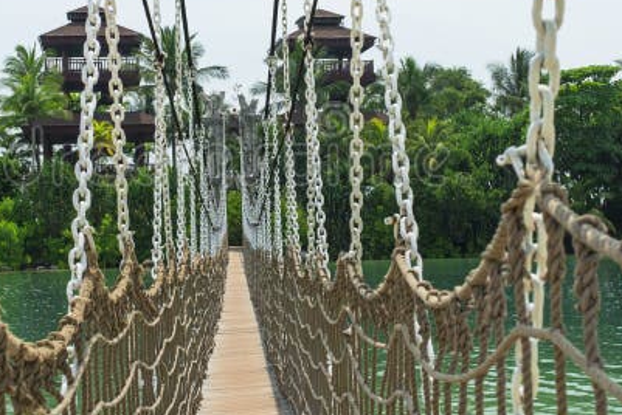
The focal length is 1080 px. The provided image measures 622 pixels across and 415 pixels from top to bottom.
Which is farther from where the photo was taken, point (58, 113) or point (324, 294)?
point (58, 113)

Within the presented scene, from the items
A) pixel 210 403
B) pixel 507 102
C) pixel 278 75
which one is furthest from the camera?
pixel 507 102

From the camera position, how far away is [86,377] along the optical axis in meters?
2.07

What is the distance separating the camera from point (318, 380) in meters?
3.71

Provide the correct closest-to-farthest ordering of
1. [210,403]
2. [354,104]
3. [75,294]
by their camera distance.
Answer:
1. [75,294]
2. [354,104]
3. [210,403]

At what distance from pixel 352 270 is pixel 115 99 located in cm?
81

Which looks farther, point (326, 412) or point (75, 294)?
point (326, 412)

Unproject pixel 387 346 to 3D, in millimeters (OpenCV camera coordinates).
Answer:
(168, 308, 2454)

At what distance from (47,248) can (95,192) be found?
2.58 meters

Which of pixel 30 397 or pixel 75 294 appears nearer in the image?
pixel 30 397

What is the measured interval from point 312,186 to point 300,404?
0.87 metres

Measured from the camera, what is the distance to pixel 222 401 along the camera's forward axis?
5.31 metres

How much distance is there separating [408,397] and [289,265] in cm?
356

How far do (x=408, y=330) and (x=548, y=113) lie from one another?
3.31ft

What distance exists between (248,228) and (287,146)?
1124 centimetres

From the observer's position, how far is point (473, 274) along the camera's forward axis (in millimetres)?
1518

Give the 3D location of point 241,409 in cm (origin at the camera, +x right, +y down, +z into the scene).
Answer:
(-32, 93, 505)

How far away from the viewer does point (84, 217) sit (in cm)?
234

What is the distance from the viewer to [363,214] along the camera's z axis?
26833 mm

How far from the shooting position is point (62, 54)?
3145 cm

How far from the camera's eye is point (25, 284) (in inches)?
913

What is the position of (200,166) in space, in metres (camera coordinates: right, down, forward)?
(-1.16, -0.43, 11.34)

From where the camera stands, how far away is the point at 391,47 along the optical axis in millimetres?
2745
